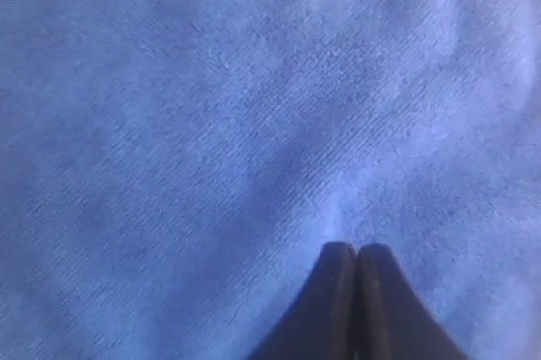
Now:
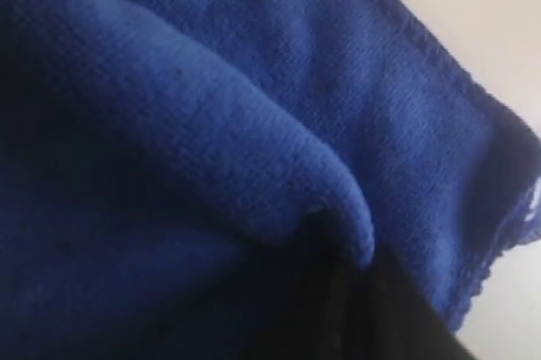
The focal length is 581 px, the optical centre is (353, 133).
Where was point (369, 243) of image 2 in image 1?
moved
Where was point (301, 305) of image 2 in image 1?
on the gripper
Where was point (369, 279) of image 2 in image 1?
on the gripper
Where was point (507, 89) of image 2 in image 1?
out of view
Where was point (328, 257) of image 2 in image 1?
on the gripper
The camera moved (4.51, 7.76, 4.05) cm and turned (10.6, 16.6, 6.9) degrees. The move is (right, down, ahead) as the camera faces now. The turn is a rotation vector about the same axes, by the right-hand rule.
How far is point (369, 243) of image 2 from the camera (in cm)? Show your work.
Same point in image 1: it moved, so can't triangulate
Depth ≈ 11.5 cm
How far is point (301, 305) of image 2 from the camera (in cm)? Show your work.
Same point in image 1: it moves with the camera, so can't triangulate
Depth ≈ 9.1 cm
